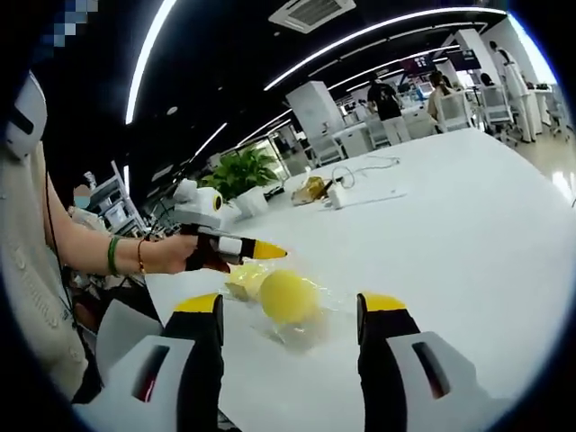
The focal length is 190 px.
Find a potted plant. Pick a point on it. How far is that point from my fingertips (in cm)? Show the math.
Where the fingertips would meet: at (304, 290), depth ≈ 12.8 cm
Potted plant: at (240, 175), depth ≈ 85.2 cm
Ahead = object depth - fingertip depth = 85.2 - 12.8 = 72.4 cm
Right of the fingertips ≈ -23.4 cm
Down from the fingertips ≈ -22.8 cm
Straight-line distance = √(ahead² + right² + down²) = √(72.4² + (-23.4)² + (-22.8)²) = 79.4 cm
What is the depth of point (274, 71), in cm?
335.7
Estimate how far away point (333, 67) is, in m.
4.28
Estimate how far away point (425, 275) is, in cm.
21.5
